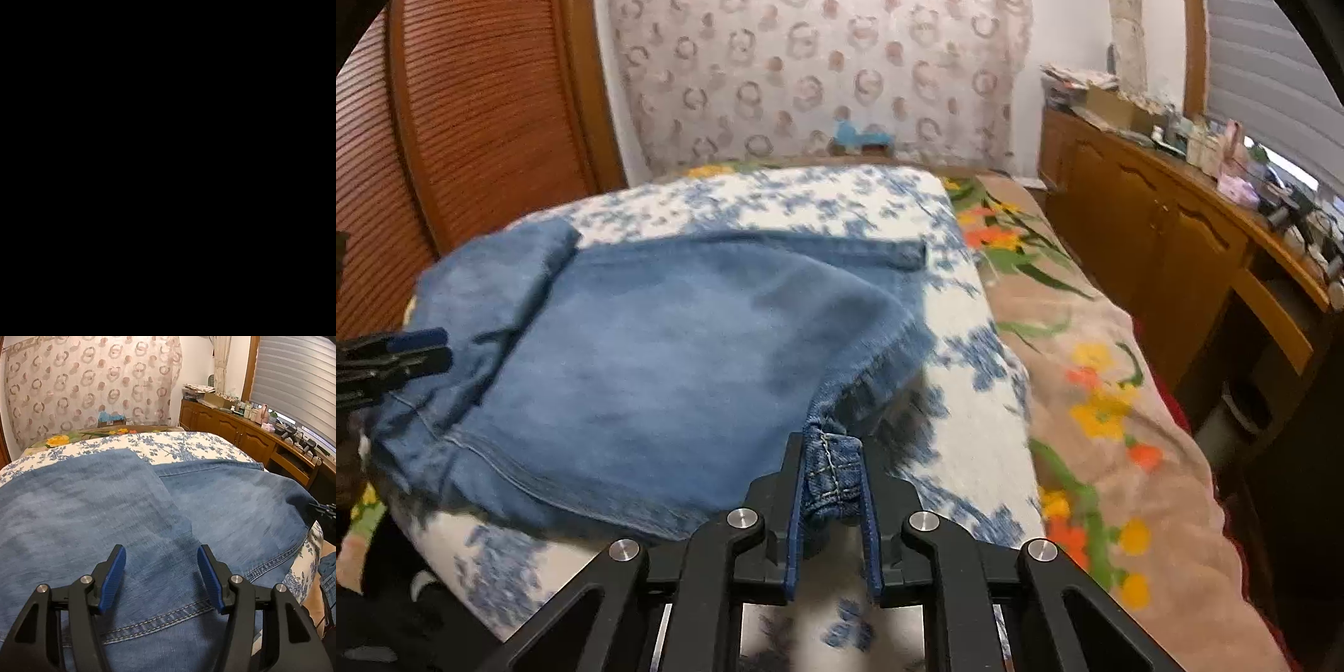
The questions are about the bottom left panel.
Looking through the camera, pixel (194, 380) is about 182.0 cm away.
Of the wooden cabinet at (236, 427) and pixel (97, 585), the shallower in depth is pixel (97, 585).
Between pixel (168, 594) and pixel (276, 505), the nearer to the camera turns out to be pixel (168, 594).
